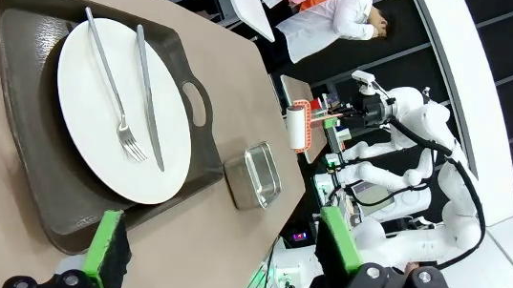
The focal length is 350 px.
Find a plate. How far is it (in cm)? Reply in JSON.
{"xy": [89, 126], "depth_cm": 37.1}
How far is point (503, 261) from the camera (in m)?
2.615
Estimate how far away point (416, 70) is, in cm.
435.1
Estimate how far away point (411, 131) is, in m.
0.857
